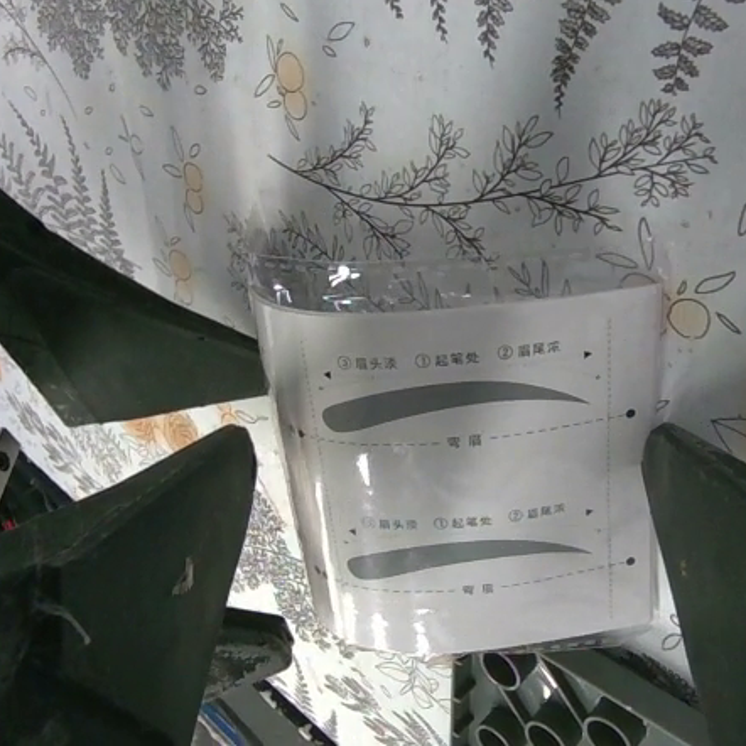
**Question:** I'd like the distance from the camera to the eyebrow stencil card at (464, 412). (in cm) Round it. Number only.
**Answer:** 14

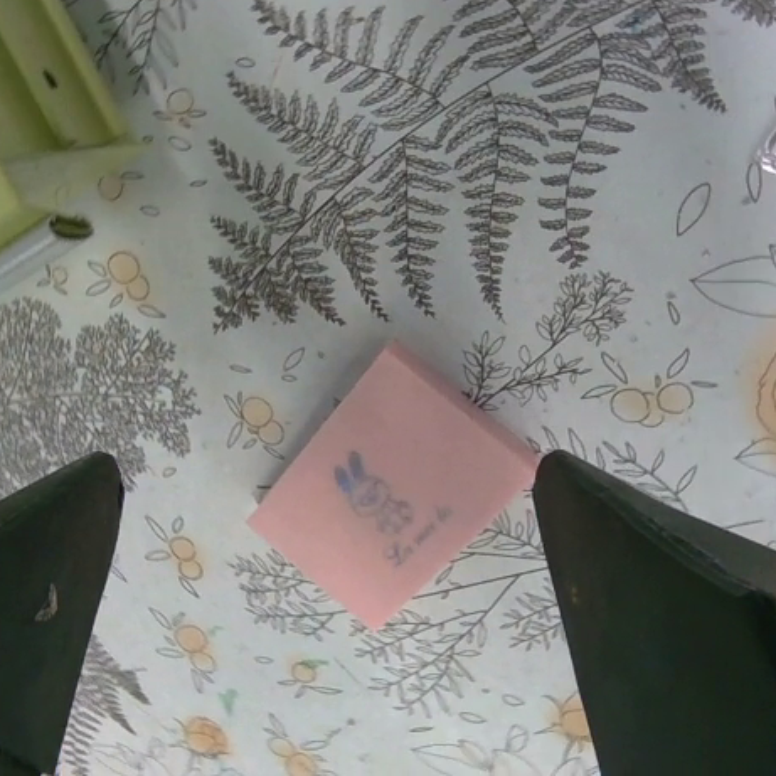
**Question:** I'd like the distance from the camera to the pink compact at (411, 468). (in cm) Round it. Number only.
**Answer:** 20

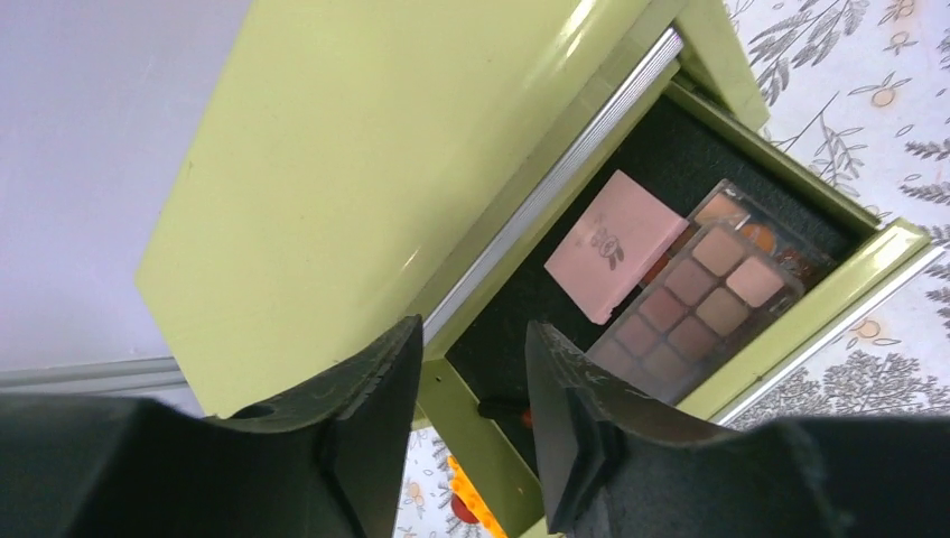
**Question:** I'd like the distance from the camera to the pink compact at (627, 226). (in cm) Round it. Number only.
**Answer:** 26

